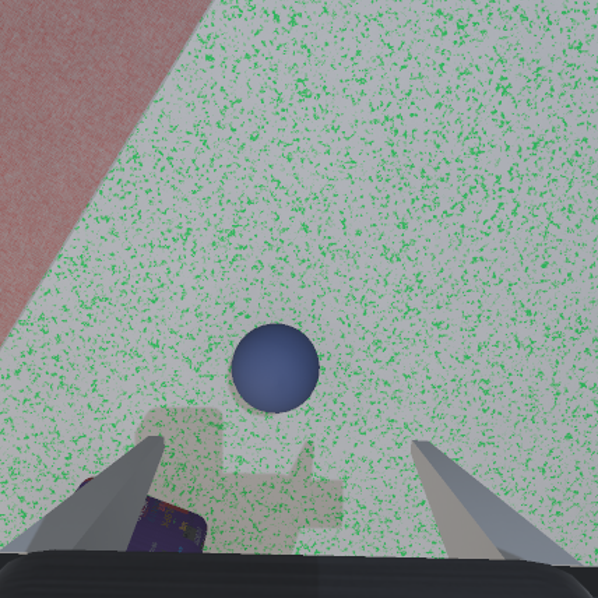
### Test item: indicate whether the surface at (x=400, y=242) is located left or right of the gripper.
right

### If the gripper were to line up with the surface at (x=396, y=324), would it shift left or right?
right

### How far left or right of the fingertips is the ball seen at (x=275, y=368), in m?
0.005 to the left

